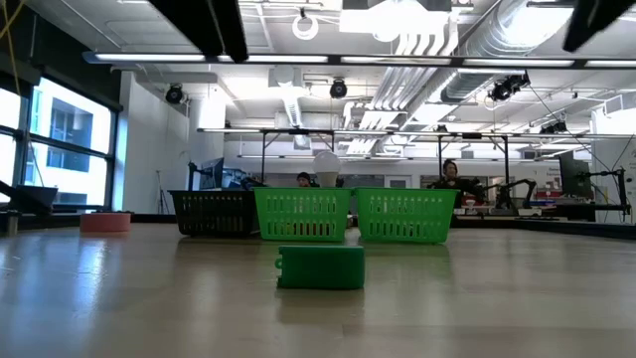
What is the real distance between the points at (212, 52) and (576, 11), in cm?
30.9
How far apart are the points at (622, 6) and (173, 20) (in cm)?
30.1
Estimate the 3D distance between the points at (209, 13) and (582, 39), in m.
0.31
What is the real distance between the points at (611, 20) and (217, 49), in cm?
27.7
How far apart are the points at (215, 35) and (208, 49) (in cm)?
0.8
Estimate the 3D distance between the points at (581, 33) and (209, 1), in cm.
30.5
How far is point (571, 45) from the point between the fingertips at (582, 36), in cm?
2.0
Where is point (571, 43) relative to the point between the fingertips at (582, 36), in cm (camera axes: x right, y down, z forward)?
0.6, -0.2, 1.9
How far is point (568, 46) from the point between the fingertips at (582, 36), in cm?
2.1
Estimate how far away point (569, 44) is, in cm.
28.1
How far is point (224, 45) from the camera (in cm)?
17.8
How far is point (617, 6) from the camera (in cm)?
23.1
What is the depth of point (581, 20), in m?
0.28
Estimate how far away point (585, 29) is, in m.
0.28
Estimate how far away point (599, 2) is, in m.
0.23
